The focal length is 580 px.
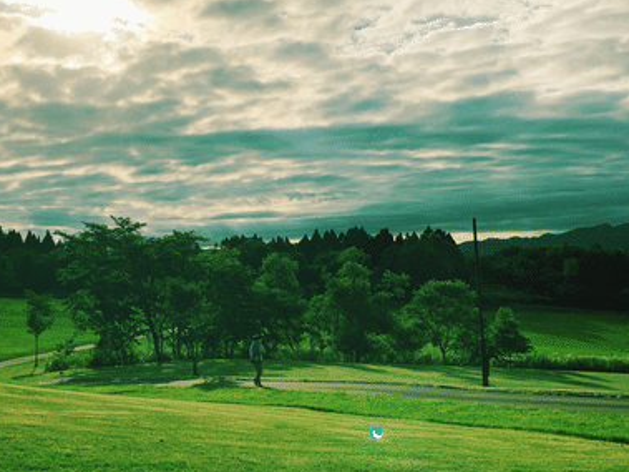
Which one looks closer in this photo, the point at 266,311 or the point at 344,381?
the point at 344,381

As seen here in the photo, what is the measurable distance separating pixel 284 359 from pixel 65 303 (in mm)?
23729

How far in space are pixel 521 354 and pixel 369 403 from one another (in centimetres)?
3635

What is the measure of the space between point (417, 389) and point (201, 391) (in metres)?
12.3

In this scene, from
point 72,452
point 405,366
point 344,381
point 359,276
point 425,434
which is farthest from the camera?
point 359,276

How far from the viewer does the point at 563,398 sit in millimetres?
31745

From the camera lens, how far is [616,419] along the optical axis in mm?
22105

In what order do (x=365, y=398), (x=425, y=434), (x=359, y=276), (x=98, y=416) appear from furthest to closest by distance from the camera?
(x=359, y=276)
(x=365, y=398)
(x=425, y=434)
(x=98, y=416)

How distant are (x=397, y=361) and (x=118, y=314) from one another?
2861 centimetres

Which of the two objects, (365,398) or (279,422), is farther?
(365,398)

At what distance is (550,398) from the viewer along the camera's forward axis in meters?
31.7

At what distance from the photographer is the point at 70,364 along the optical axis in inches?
2052

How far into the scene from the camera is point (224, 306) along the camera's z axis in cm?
5553

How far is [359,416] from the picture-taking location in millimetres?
22528

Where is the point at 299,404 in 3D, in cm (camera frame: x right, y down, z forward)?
(-84, 762, 2602)

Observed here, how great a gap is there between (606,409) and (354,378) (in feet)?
55.5

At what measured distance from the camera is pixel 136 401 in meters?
19.3

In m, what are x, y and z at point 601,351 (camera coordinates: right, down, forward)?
(33.54, 13.95, 74.60)

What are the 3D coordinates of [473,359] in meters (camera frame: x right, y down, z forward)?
(15.04, 12.22, 59.15)

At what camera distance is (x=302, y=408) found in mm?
24860

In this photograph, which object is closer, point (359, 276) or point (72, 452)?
point (72, 452)

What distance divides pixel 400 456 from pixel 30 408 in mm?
9222

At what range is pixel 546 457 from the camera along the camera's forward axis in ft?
44.4
